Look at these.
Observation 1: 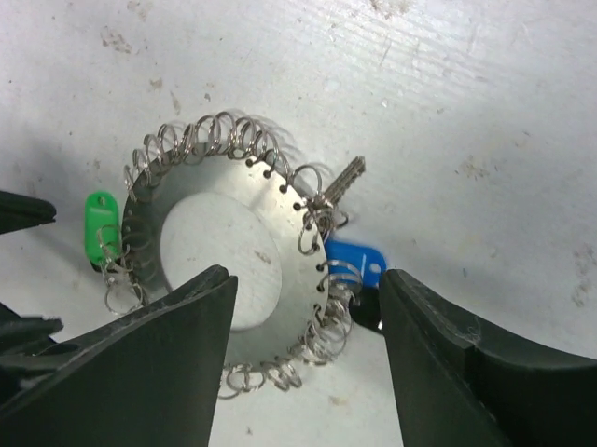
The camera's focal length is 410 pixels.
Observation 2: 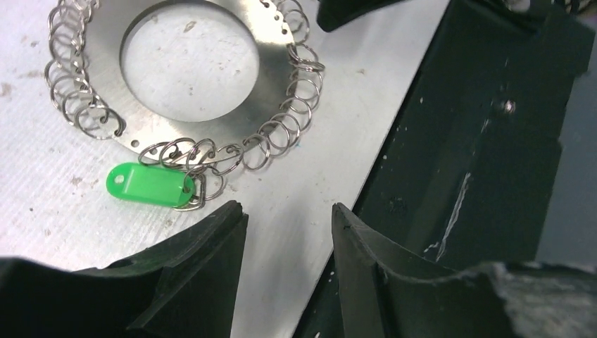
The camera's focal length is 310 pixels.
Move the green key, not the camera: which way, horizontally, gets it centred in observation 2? Right.
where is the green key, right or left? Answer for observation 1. Left.
